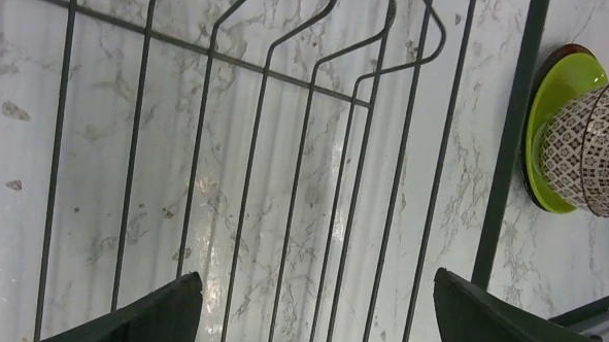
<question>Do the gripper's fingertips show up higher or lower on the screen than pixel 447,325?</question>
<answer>The gripper's fingertips are higher in the photo.</answer>
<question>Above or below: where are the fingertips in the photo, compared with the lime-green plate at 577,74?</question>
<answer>The fingertips appear below the lime-green plate at 577,74 in the photo.</answer>
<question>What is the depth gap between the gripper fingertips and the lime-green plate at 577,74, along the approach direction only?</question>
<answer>0.276 m in the pointing direction.</answer>
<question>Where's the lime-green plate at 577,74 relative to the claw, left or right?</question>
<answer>Right, judging by the image.</answer>
